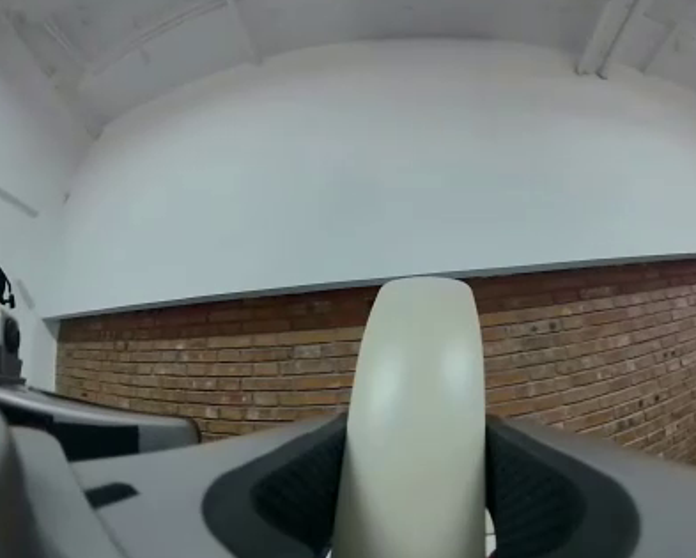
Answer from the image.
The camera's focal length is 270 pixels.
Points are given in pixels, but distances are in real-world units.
distance between pixel x=638, y=339 and pixel x=567, y=330 ... 0.40 m
depth reading for the handset at x=413, y=473 ... 0.07 m
more distant of pixel x=461, y=429 / pixel x=245, y=238 ... Pixel x=245, y=238
